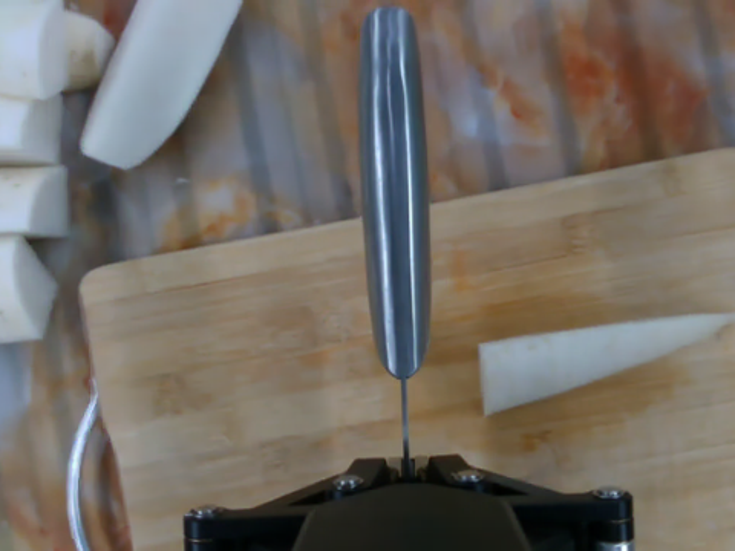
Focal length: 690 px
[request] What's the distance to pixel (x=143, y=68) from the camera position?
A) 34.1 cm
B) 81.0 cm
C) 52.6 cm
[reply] A)
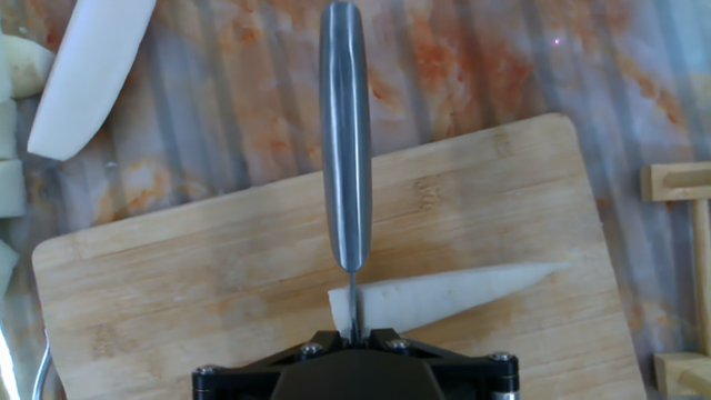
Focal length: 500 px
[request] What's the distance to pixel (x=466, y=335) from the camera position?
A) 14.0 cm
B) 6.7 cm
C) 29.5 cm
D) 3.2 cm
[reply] C)
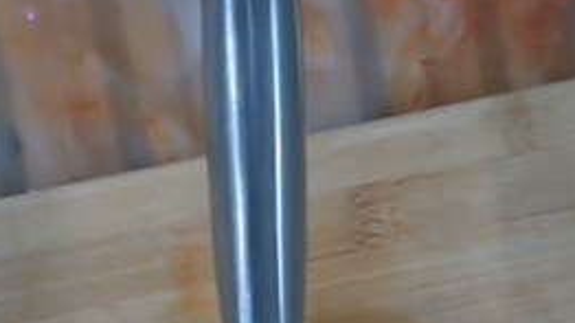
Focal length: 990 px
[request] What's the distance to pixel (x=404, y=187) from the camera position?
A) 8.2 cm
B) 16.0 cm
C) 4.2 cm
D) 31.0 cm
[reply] D)
